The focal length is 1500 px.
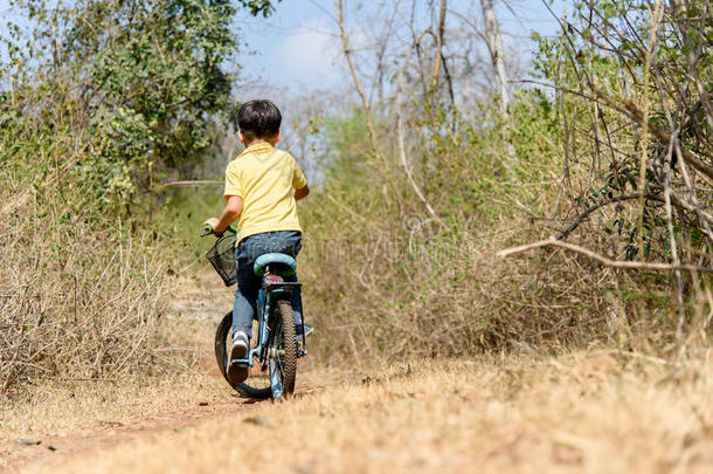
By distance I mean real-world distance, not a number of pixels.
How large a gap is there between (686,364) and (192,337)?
1227cm

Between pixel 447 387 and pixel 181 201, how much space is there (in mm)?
22072

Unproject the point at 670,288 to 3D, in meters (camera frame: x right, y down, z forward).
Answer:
(1.99, 0.33, 9.50)

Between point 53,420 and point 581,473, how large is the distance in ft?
21.9

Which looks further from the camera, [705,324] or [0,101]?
[0,101]

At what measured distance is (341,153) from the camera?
44.2 m

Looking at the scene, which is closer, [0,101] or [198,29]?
[0,101]

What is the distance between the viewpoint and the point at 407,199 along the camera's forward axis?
69.1 ft

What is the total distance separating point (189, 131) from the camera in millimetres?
22922

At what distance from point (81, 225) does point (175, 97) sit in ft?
23.8

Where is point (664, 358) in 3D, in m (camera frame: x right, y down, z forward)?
(1.44, 0.57, 6.99)

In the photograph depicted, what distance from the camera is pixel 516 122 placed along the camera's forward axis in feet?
60.6

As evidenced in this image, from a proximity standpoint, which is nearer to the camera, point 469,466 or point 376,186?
point 469,466

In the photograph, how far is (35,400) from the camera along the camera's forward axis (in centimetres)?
1191

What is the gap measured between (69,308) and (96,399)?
1476mm

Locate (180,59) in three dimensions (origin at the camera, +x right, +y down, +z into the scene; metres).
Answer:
(-2.54, -2.56, 21.61)

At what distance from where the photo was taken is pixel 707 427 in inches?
203

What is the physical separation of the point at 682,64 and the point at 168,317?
7263 millimetres

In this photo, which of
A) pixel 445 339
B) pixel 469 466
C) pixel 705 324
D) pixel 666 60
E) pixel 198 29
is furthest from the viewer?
pixel 198 29

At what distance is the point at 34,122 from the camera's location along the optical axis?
709 inches

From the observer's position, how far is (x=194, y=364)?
16.0m

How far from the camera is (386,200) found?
68.2ft

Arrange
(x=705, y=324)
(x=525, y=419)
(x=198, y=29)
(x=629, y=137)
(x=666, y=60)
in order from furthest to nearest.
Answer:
(x=198, y=29)
(x=629, y=137)
(x=666, y=60)
(x=705, y=324)
(x=525, y=419)
